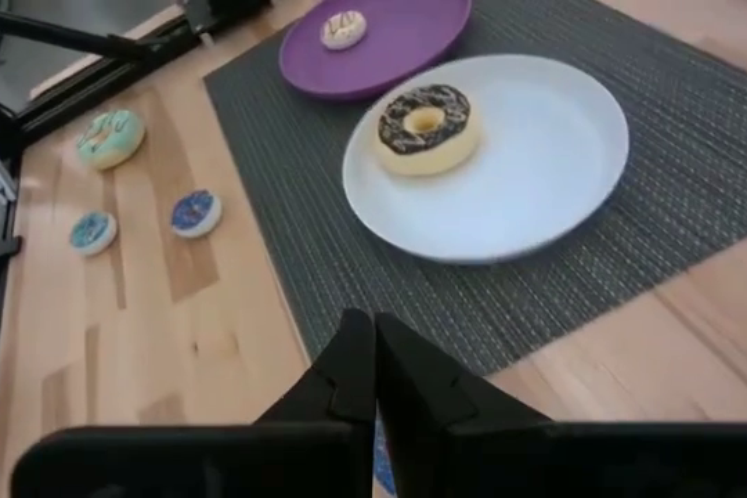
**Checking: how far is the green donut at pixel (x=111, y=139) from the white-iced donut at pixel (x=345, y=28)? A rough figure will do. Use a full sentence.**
Going straight from the green donut at pixel (x=111, y=139) to the white-iced donut at pixel (x=345, y=28) covers 288 mm.

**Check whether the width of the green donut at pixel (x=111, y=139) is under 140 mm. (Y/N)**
Y.

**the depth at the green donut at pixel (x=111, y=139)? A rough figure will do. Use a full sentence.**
From the look of it, the green donut at pixel (x=111, y=139) is 506 mm from the camera.

